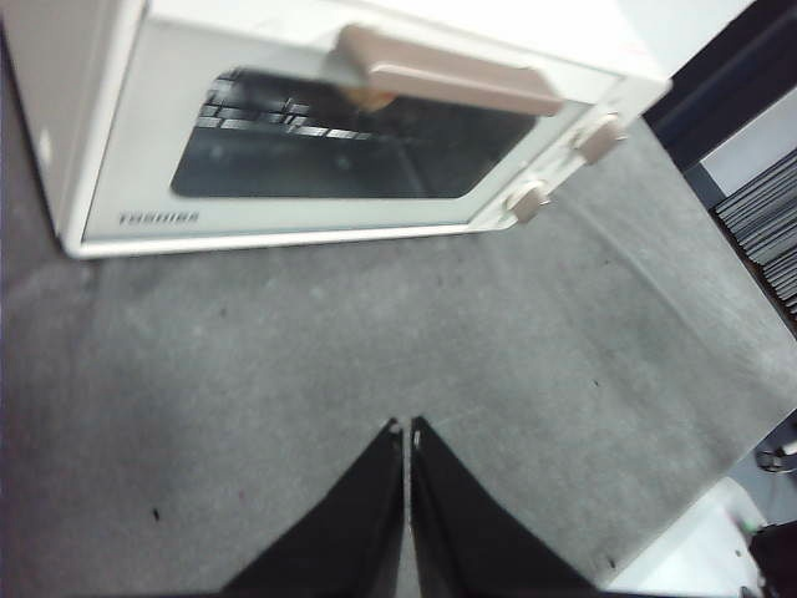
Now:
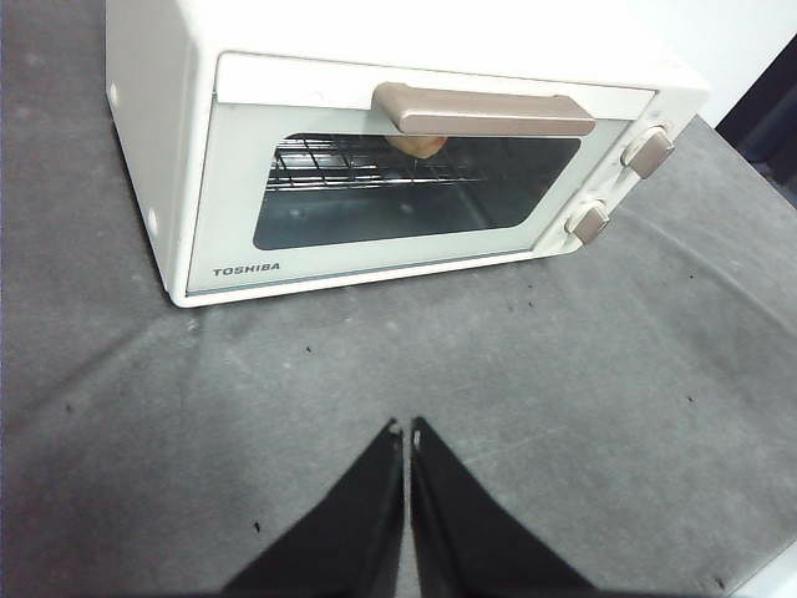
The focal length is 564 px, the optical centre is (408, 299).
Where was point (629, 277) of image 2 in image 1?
[553, 258]
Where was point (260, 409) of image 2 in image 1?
[165, 379]
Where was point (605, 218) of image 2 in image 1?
[545, 200]
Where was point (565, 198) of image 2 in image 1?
[511, 175]
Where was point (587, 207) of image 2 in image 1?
[529, 186]
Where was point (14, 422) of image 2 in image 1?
out of view
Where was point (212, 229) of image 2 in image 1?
[120, 171]
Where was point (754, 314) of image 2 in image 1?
[657, 303]
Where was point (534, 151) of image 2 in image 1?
[488, 123]
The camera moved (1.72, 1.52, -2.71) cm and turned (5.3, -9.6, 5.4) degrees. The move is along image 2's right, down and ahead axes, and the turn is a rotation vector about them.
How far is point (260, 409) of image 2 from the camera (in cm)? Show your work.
Match in image 1: (165, 379)
Lens distortion: small
Corrected for the turn = (165, 379) rotated by (-5.3, 9.6, -5.4) degrees = (277, 445)
Parallax in y = 445 − 409 = 36 px
Pixels from centre = 445 − 299 = 146 px
Depth = (focal length × move down − pixels from centre × move ahead) / parallax = (564 × 1.52 − 146 × (-2.71)) / 36 = (857.28 − (-395.66)) / 36 = 1252.94 / 36 = 34.8 cm
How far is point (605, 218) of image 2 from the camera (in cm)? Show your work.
Match in image 1: (545, 200)
Lens distortion: small
Corrected for the turn = (545, 200) rotated by (-5.3, 9.6, -5.4) degrees = (639, 232)
Parallax in x = 639 − 605 = 34 px
Pixels from centre = 639 − 408 = 231 px
Depth = (focal length × move right − pixels from centre × move ahead) / parallax = (564 × 1.72 − 231 × (-2.71)) / 34 = (970.08 − (-626.01)) / 34 = 1596.09 / 34 = 46.9 cm
